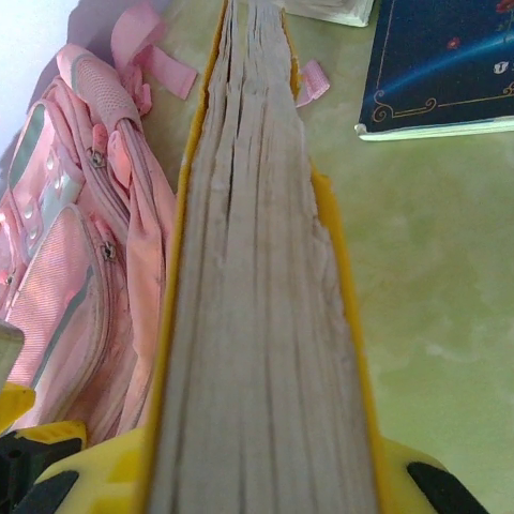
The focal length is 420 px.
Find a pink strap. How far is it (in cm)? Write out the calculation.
Location: (314, 80)
Endpoints: (312, 100), (317, 62)
Size in the image = √((317 - 312)² + (100 - 62)²) = 38 px
Physical size ≈ 2.4 cm
Distance from the camera = focal length · physical size / size in the image = 420 · 2.4 / 38 = 26.5 cm
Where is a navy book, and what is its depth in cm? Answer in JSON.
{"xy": [469, 66], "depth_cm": 18.1}
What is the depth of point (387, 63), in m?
0.211
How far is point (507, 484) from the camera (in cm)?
15.8
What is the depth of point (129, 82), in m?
0.379
